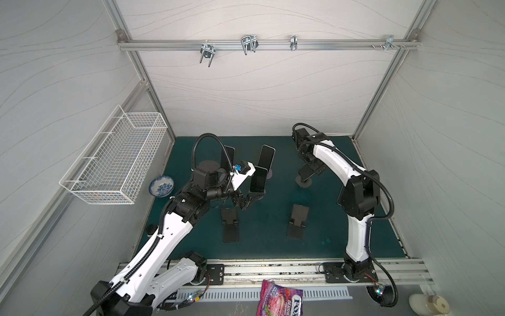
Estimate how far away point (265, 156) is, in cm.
97.4
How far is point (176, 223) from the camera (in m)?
0.47
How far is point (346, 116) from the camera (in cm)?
117.1
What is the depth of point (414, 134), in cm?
82.3
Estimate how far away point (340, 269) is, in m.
0.76
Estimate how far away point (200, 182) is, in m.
0.52
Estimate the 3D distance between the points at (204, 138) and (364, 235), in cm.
56.5
